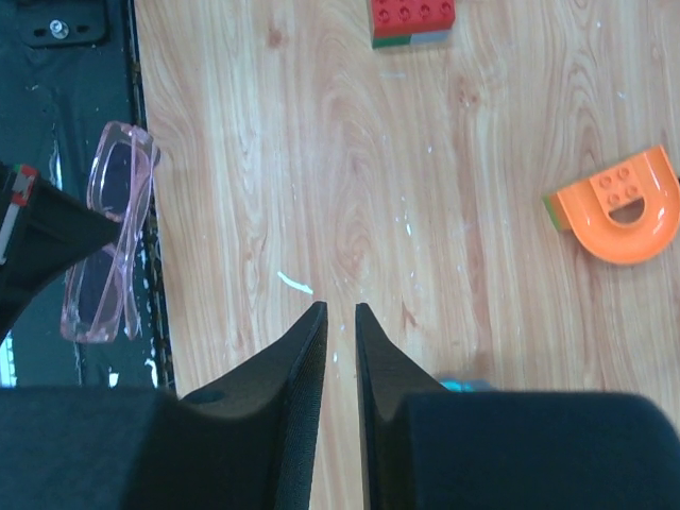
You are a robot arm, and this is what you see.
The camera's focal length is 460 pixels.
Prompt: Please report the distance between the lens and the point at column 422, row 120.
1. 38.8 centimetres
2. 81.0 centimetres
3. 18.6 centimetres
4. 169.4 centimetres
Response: 1

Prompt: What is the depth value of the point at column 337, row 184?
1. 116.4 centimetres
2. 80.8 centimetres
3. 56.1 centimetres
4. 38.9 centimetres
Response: 4

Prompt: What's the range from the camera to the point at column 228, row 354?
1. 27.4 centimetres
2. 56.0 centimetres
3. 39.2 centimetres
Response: 3

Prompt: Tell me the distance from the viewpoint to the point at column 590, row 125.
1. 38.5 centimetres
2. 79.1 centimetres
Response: 1

